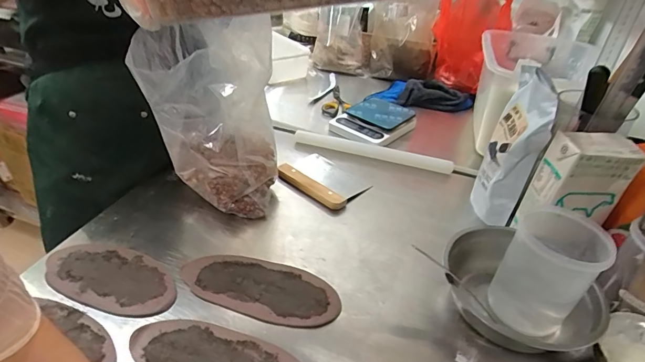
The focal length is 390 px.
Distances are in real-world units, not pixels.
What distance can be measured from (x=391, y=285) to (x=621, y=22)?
465 millimetres

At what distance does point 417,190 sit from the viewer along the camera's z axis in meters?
0.72

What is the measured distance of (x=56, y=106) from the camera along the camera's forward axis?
0.58 m

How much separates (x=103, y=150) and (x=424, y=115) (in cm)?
71.9

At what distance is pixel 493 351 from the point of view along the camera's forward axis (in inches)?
18.77

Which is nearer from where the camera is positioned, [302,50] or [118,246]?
[118,246]

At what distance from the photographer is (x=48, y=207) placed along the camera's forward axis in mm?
648

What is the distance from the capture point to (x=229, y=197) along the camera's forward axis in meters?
0.60

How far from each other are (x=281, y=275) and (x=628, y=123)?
1.637 feet

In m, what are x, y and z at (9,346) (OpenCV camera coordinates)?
(-0.207, 0.110, 0.255)

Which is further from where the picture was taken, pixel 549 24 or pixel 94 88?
pixel 549 24

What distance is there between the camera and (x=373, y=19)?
115.3cm

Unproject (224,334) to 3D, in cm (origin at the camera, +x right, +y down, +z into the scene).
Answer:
(-11.5, 18.0, 45.0)

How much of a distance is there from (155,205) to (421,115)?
2.142 ft

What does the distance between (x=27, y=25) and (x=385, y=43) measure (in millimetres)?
862

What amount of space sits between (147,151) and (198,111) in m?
0.16

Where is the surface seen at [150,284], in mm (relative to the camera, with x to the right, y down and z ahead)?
(-223, 134, 499)

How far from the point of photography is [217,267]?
52.9 cm

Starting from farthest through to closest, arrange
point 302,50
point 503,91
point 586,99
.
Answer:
point 302,50, point 503,91, point 586,99

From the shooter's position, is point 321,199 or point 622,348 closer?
point 622,348

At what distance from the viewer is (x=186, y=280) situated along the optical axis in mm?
509

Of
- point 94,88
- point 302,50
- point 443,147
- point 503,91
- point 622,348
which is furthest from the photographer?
point 302,50

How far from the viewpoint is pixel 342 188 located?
697 mm
